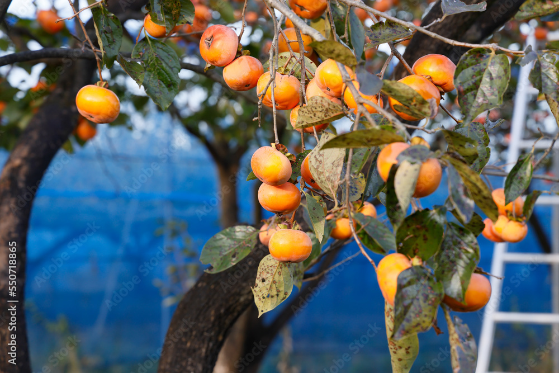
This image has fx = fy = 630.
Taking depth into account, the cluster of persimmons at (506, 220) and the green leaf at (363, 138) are 71 cm apart.
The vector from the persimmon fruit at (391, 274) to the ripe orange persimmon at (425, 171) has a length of 15 cm.
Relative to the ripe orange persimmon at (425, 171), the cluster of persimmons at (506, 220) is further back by 59 cm.
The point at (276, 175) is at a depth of 90 cm.
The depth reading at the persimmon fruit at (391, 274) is 80 cm.
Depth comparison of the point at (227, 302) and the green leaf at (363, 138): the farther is the point at (227, 302).
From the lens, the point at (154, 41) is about 120 cm away.
